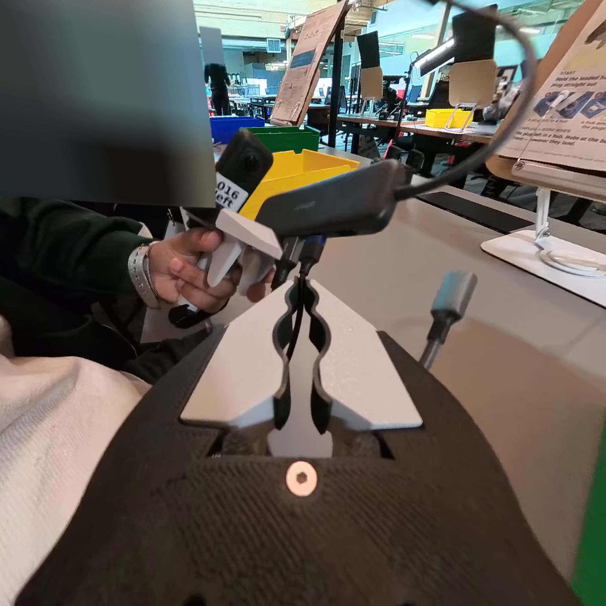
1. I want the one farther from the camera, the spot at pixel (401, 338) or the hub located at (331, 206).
the spot at pixel (401, 338)
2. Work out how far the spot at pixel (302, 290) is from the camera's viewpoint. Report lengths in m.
It's roughly 0.132 m from the lens.
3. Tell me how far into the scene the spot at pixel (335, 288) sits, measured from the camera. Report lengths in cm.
I'd estimate 37.8 cm.
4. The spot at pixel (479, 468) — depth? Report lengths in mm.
Estimated at 55 mm.
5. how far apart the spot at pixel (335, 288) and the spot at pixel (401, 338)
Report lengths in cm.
Around 12.2 cm, point to point.
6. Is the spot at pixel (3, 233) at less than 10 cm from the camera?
No.
